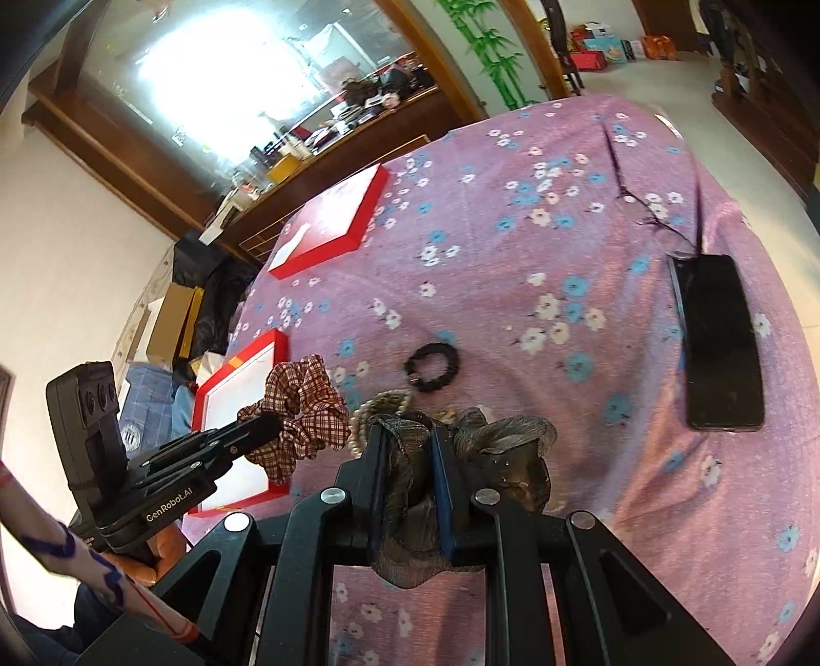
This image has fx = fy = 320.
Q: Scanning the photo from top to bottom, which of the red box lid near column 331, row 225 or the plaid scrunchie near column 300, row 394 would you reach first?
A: the red box lid
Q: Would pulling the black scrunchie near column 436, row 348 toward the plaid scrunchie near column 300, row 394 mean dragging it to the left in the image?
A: yes
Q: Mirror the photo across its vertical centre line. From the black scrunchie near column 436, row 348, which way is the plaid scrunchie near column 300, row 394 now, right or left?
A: right
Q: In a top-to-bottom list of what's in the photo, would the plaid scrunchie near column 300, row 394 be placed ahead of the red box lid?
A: no
